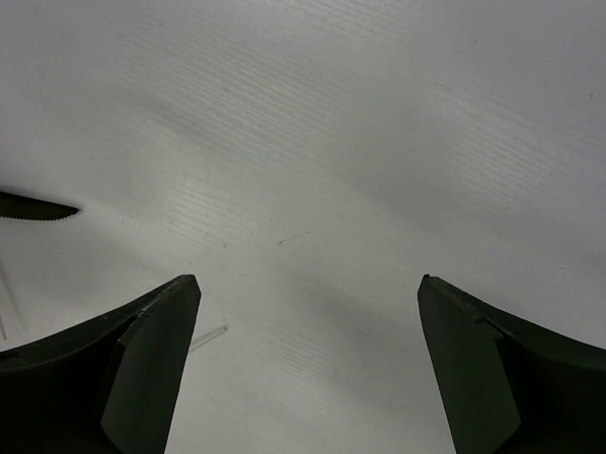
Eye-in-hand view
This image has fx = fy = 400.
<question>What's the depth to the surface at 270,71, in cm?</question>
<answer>20.9 cm, roughly.</answer>
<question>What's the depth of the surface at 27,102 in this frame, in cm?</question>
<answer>24.5 cm from the camera.</answer>
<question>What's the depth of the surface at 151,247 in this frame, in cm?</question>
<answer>Maybe 25.7 cm.</answer>
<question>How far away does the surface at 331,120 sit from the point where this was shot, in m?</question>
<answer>I'd estimate 0.210 m.</answer>
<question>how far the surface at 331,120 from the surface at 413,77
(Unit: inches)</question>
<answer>Close to 1.8 in.</answer>
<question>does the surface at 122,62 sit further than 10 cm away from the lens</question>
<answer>yes</answer>
